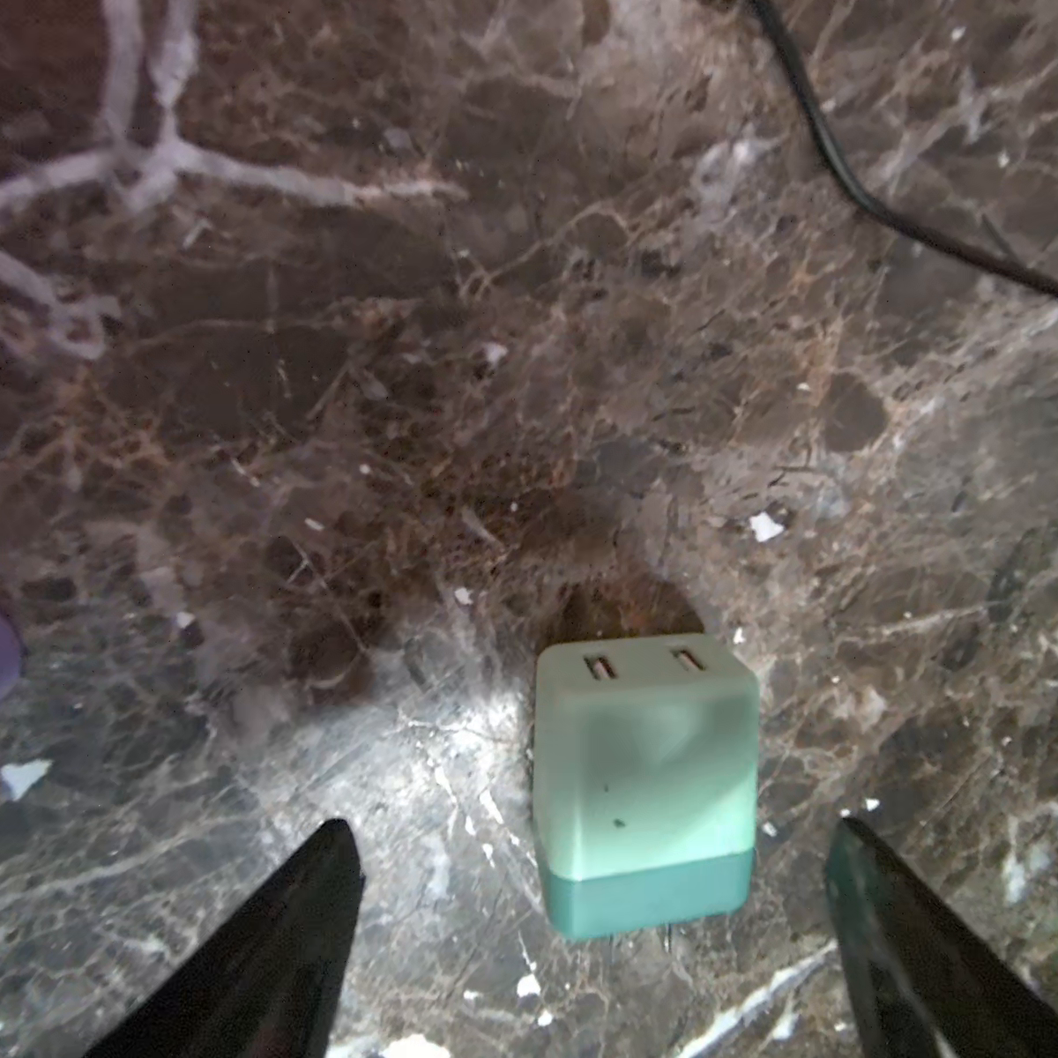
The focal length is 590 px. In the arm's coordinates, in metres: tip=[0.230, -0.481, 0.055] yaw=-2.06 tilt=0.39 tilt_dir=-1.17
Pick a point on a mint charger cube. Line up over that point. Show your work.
Mint charger cube: pixel (645, 769)
Going straight down, the gripper lands at: (573, 805)
Offset right in the picture ≈ 0.013 m
Offset up in the picture ≈ 0.005 m
Picture right, in the arm's axes = (cos(yaw), sin(yaw)) = (cos(-2.06), sin(-2.06)) = (-0.470, -0.883)
Picture up, in the arm's axes = (-sin(yaw), cos(yaw)) = (0.883, -0.470)
Move = offset right * picture right + offset up * picture up = 0.013 * (-0.470, -0.883) + 0.005 * (0.883, -0.470) = (-0.002, -0.014) m
Target = tip + move = (0.230, -0.481) + (-0.002, -0.014) = (0.228, -0.495) m
Length of the move = sqrt((-0.002)^2 + (-0.014)^2) = 0.014 m
Lined up before moving (within 0.02 m)? 0.014 < 0.02, so yes
